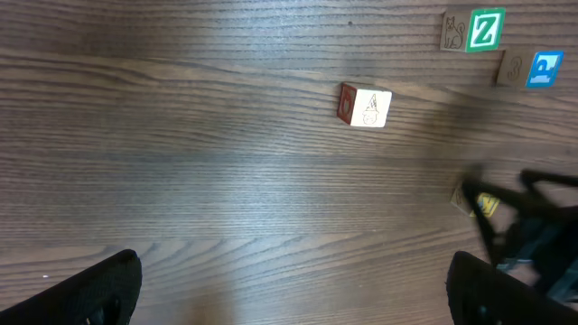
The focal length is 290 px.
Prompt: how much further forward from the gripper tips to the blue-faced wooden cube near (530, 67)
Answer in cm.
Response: That'd be 18.9 cm.

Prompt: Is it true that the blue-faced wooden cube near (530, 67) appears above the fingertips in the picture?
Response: Yes.

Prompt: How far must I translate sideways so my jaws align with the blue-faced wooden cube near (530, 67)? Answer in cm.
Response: That's 20.6 cm to the right.

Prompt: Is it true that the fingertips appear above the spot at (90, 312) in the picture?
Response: Yes.

